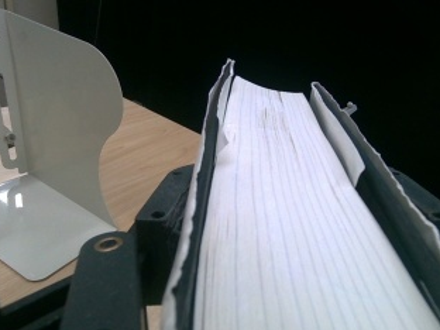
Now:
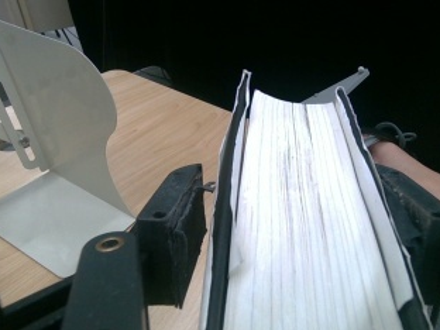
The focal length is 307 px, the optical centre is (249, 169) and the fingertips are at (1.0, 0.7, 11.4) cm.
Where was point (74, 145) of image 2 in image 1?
[65, 146]
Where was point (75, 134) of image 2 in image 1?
[69, 134]
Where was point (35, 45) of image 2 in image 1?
[51, 41]
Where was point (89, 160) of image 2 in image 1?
[77, 164]
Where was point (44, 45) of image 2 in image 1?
[60, 42]
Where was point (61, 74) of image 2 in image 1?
[71, 71]
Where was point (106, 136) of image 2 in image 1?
[104, 139]
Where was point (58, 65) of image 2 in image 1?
[70, 62]
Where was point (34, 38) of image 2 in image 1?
[51, 34]
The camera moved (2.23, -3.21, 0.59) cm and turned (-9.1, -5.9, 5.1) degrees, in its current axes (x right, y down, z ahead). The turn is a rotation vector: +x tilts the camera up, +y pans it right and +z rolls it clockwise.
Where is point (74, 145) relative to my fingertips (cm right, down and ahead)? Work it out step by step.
Same point in image 1: (65, 146)
Lens distortion: small
Corrected for the turn = (65, 146) rotated by (9.1, 5.9, -5.1) degrees = (99, 113)
Disparity in y = 113 - 145 = -32 px
Pixels from centre = 113 - 169 = -56 px
Depth = (focal length * move down - pixels from centre * move ahead) / disparity = (307 * (-3.21) - (-56) * 0.59) / (-32) = (-985.47 - (-33.04)) / (-32) = -952.43 / (-32) = 29.8 cm
Right of the camera: about -17.2 cm
Down from the camera: about -2.3 cm
Offset = (right, down, depth) - fingertips = (-17.2, -2.3, 29.8) - (1.0, 0.7, 11.4) = (-18.2, -3.0, 18.4) cm
Between the fingers? no
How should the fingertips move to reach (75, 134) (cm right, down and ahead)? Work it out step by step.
Same point in image 1: (69, 134)
Lens distortion: small
Corrected for the turn = (69, 134) rotated by (9.1, 5.9, -5.1) degrees = (101, 101)
Disparity in y = 101 - 134 = -33 px
Pixels from centre = 101 - 169 = -68 px
Depth = (focal length * move down - pixels from centre * move ahead) / disparity = (307 * (-3.21) - (-68) * 0.59) / (-33) = (-985.47 - (-40.12)) / (-33) = -945.35 / (-33) = 28.6 cm
Right of the camera: about -16.4 cm
Down from the camera: about -3.3 cm
Offset = (right, down, depth) - fingertips = (-16.4, -3.3, 28.6) - (1.0, 0.7, 11.4) = (-17.4, -4.0, 17.2) cm
Between the fingers? no
